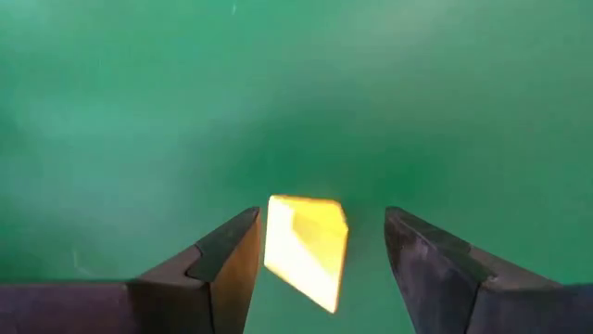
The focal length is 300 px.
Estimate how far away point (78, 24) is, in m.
0.106
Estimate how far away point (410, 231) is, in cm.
8.5
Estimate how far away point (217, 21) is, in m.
0.106
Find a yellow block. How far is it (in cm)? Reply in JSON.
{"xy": [306, 248], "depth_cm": 10.7}
